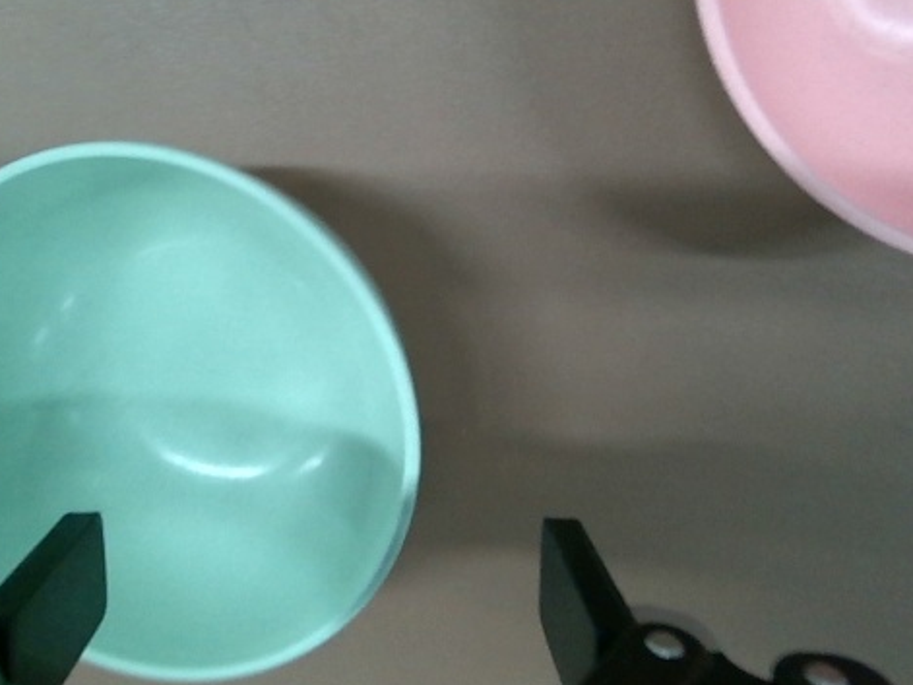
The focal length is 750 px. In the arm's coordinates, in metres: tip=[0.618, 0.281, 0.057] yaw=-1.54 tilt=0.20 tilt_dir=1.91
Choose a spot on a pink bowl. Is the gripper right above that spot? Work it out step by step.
Pink bowl: pixel (869, 6)
Going straight down, the gripper lands at: (358, 470)
Offset right in the picture ~ 0.117 m
Offset up in the picture ~ 0.112 m
Picture right, in the arm's axes = (cos(yaw), sin(yaw)) = (cos(-1.54), sin(-1.54)) = (0.031, -1.000)
Picture up, in the arm's axes = (-sin(yaw), cos(yaw)) = (1.000, 0.031)
Move = offset right * picture right + offset up * picture up = 0.117 * (0.031, -1.000) + 0.112 * (1.000, 0.031) = (0.116, -0.114) m
New position = tip + move = (0.618, 0.281) + (0.116, -0.114) = (0.734, 0.167) m
Length of the move = sqrt(0.116**2 + (-0.114)**2) = 0.163 m
Lined up (within 0.02 m)? 0.163 >= 0.02, so no
